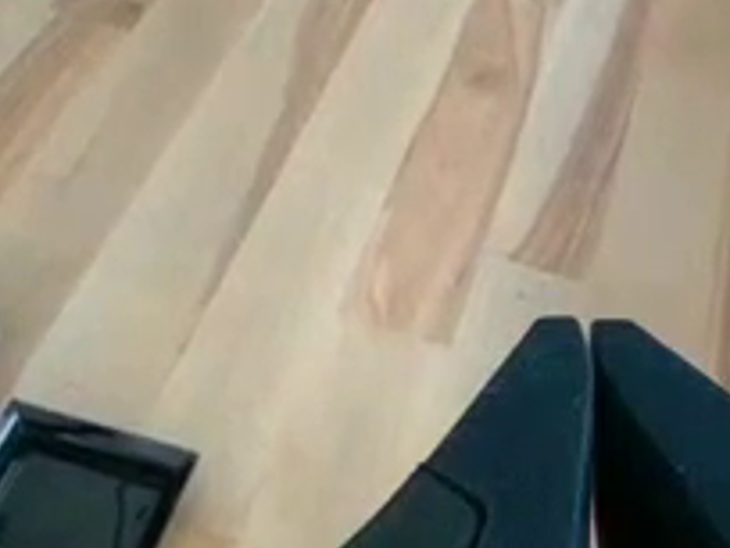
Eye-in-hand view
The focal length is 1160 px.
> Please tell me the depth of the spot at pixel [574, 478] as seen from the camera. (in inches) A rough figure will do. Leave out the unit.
3
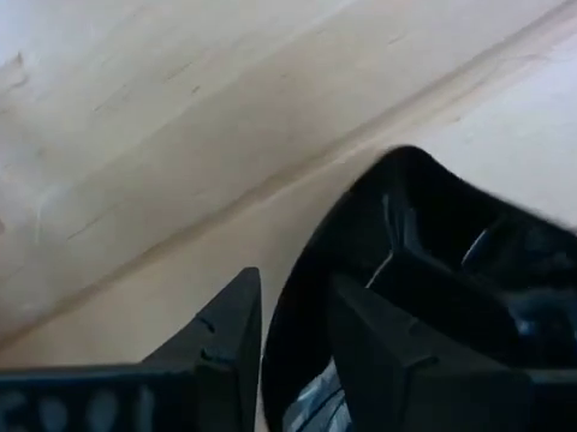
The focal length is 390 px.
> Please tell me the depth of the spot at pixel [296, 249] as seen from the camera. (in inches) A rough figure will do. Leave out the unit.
5
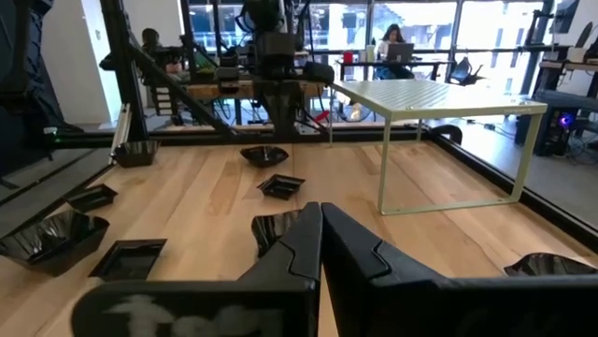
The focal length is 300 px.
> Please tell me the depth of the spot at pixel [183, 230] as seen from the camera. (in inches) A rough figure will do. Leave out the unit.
16
